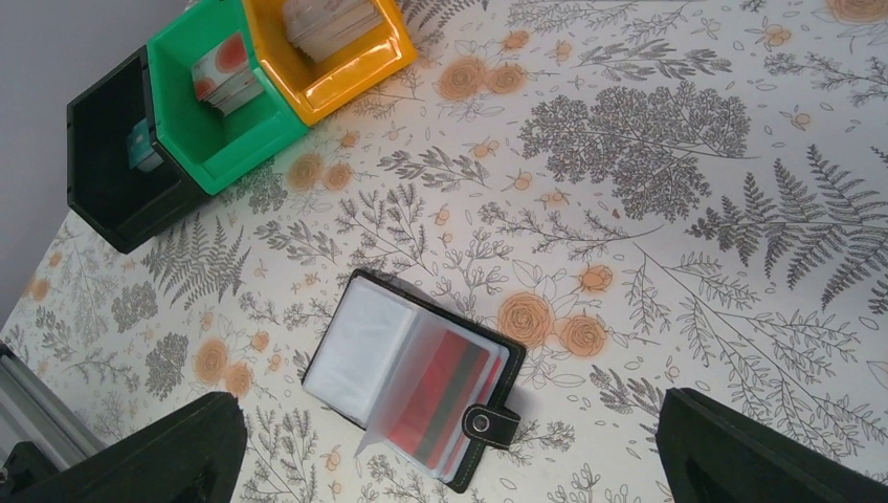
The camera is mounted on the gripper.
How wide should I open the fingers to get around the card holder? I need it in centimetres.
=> About 10 cm.
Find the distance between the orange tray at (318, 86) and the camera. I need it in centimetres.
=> It's about 40 cm away.
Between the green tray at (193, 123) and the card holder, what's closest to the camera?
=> The card holder is nearer.
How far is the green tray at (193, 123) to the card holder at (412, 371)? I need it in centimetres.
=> Around 34 cm, point to point.
